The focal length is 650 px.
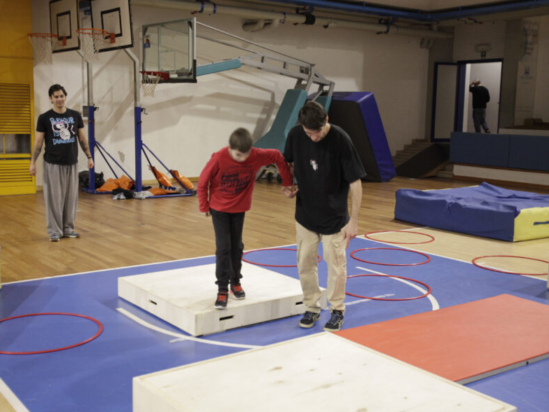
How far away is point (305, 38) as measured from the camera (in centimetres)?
1486

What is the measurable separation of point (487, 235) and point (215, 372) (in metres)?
5.64

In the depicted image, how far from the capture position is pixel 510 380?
3607 mm

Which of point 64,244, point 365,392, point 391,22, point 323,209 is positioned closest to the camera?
point 365,392

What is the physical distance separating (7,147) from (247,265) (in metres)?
6.91

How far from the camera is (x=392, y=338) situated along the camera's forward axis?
13.2ft

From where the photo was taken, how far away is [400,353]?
3777 mm

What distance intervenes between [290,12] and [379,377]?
1230 cm

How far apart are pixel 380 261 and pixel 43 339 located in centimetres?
346

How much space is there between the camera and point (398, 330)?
419 centimetres

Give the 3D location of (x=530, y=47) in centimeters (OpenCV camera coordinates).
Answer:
(638, -395, 1621)

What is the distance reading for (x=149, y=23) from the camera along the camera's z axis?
1241 cm

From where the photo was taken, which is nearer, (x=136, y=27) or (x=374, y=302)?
(x=374, y=302)

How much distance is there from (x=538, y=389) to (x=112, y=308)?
2916 mm

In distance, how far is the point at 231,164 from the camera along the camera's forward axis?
4.21 m

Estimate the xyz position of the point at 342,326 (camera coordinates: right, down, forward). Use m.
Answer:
(0.46, 0.83, 4.44)

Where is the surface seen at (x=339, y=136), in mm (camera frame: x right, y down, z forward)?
(402, -433, 4019)

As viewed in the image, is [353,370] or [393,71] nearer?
[353,370]

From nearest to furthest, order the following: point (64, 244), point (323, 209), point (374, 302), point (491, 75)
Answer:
point (323, 209)
point (374, 302)
point (64, 244)
point (491, 75)

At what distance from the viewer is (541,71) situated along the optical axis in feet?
53.6

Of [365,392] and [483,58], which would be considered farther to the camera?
[483,58]

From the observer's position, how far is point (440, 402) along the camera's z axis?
259cm

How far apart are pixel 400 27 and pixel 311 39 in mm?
2596
